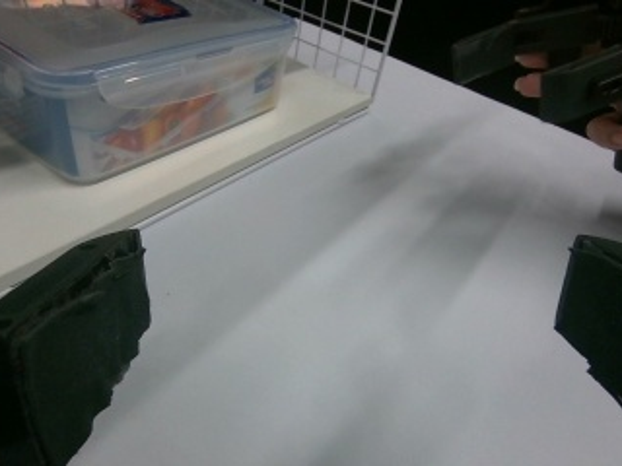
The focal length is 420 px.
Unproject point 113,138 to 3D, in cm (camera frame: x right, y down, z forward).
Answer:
(-10.9, -5.2, 23.2)

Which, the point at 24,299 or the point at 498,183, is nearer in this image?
the point at 24,299

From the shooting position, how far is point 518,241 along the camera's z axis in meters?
0.296

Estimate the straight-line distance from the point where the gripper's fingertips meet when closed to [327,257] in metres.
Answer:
0.137

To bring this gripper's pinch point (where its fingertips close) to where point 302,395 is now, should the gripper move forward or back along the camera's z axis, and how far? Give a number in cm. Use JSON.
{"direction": "forward", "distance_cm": 6.9}

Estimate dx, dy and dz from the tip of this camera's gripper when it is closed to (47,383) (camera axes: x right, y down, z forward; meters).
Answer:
(-0.047, 0.014, -0.055)

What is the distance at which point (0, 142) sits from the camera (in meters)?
0.255

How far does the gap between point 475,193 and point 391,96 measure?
6.97 inches

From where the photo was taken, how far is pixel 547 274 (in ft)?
0.898

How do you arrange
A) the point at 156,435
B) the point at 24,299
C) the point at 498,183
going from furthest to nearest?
1. the point at 498,183
2. the point at 156,435
3. the point at 24,299

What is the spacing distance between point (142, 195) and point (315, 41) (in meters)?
0.378

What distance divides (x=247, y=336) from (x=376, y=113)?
291 millimetres

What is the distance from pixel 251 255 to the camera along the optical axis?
0.241m

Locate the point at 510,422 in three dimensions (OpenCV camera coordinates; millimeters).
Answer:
(91, 86, 190)

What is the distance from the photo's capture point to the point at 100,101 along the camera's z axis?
21.3 centimetres

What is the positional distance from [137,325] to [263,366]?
0.120 meters

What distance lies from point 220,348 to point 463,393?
0.115 metres

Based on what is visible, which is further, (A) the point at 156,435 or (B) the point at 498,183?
(B) the point at 498,183

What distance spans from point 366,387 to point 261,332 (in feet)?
0.180

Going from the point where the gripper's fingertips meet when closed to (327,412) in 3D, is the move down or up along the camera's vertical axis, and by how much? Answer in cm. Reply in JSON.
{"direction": "down", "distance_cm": 6.9}

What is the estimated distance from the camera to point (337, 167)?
12.92 inches

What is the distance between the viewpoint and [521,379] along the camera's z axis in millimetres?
209

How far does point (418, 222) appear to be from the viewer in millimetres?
293

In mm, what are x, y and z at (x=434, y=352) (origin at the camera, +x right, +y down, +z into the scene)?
(62, 60, 212)

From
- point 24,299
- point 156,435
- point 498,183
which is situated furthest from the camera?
point 498,183

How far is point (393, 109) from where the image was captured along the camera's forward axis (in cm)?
43.1

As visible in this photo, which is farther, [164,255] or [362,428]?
[164,255]
